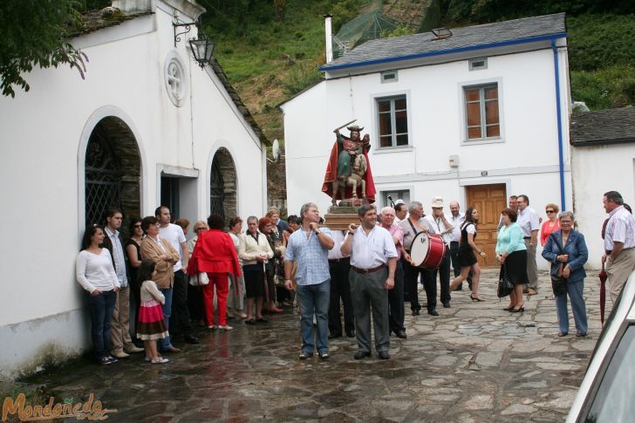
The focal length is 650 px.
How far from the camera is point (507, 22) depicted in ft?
64.4

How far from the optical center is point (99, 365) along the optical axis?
25.7 ft

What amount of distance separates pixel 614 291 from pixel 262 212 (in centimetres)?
789

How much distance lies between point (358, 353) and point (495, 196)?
36.0 feet

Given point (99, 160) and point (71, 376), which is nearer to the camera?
point (71, 376)

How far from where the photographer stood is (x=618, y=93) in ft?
85.5

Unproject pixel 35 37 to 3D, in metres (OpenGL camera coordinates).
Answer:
(-2.39, 1.47, -5.49)

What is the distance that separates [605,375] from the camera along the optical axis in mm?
2328

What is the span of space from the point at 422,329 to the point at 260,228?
357cm

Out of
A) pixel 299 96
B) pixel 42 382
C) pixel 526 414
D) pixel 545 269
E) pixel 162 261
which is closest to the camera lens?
pixel 526 414

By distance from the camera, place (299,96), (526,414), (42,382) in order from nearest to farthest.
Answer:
(526,414)
(42,382)
(299,96)

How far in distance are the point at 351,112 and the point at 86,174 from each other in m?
11.3

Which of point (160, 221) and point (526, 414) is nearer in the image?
point (526, 414)

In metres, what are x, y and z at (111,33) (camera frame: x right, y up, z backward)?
(-2.88, 2.48, -9.03)

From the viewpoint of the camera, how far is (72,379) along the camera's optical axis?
7.19 m

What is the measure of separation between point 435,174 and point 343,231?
366 inches

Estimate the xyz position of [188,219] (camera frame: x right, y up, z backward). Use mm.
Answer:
(-2313, -141, -11648)

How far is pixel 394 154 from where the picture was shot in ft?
60.7

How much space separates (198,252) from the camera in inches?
386

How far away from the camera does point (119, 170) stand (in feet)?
31.8

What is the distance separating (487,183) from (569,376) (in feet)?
37.7

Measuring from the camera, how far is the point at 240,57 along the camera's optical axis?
151 feet

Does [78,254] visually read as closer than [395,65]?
Yes
